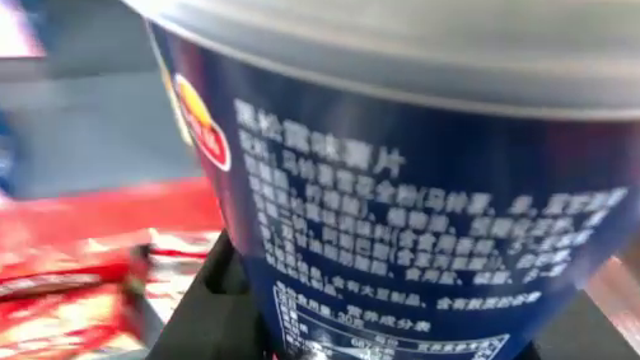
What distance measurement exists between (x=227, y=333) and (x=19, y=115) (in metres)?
0.328

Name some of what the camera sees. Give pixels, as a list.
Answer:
- can (447,207)

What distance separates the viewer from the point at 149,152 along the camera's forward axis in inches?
11.84

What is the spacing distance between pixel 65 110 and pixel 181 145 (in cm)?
9.6

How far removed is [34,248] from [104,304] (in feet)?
0.880

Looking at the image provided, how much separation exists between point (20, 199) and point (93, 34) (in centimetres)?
17.6

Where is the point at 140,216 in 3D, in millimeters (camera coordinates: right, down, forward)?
(-119, 25, 284)

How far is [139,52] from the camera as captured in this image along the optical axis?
1.203ft

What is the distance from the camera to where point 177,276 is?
20.24 inches

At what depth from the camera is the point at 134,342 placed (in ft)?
1.787

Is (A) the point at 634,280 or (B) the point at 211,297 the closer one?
(B) the point at 211,297

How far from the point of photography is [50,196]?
0.894ft

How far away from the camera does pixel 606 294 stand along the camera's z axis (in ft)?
1.251

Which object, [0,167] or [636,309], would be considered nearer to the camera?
[0,167]

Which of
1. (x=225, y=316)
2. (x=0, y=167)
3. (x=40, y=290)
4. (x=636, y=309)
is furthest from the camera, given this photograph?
(x=40, y=290)

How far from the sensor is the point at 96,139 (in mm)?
306

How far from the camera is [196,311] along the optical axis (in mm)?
79

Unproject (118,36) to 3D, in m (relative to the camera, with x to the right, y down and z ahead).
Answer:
(-0.178, -0.128, 0.379)
